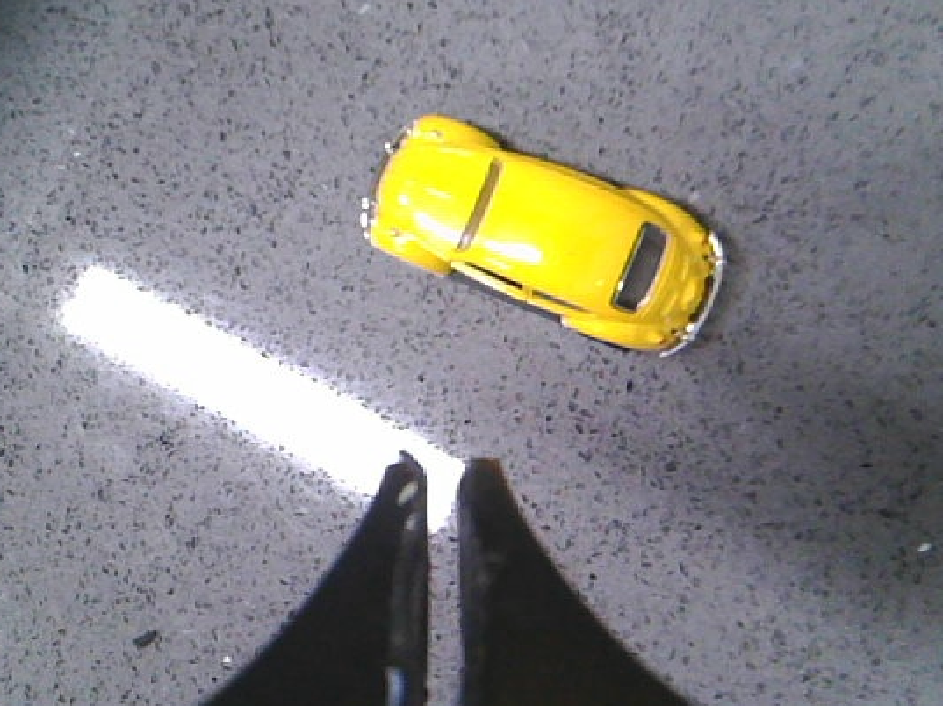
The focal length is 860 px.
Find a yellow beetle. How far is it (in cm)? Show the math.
Location: (589, 250)
Opposite edges: (384, 170), (712, 301)
Span in the image = √((712 - 384)² + (301 - 170)²) = 353 px
True span ≈ 10.9 cm
Distance from the camera = focal length · true span / span in the image = 860 · 10.9 / 353 = 26.6 cm
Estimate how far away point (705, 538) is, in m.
0.269
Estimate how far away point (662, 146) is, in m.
0.281
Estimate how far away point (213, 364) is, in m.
0.301
